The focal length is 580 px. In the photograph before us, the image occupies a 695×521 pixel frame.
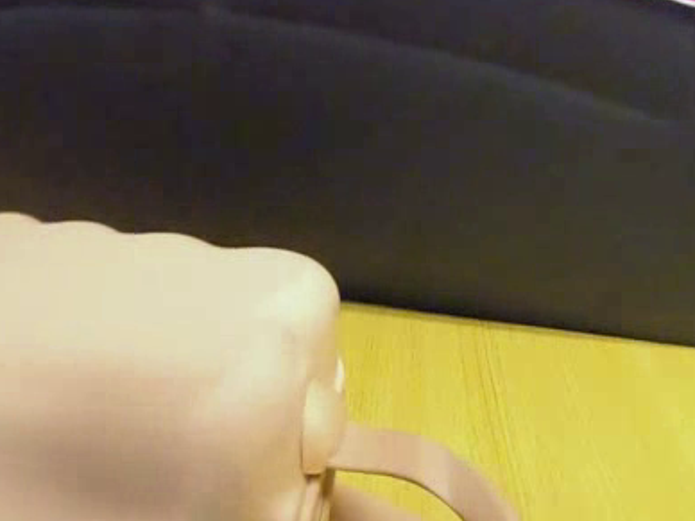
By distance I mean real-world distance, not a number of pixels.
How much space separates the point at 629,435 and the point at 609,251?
0.159 m

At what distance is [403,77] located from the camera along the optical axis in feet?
1.107

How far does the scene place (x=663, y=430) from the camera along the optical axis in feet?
1.209

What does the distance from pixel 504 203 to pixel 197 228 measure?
225mm

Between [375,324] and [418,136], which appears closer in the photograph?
[418,136]

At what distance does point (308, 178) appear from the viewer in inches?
15.40

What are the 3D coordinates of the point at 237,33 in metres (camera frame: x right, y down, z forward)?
(-0.076, -0.155, 0.326)

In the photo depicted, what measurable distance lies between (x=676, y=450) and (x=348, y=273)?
0.952 feet

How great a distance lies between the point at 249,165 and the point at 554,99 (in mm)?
204

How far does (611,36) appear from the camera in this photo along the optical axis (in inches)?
12.00

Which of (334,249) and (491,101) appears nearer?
(491,101)

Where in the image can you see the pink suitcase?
(42,486)

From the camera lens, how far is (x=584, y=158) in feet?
1.174

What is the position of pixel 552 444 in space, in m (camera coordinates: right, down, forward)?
(0.134, 0.141, 0.355)

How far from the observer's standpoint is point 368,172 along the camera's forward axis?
384mm

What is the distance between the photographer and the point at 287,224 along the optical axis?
1.379 ft

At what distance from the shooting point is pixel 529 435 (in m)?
0.364

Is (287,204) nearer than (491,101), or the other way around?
(491,101)
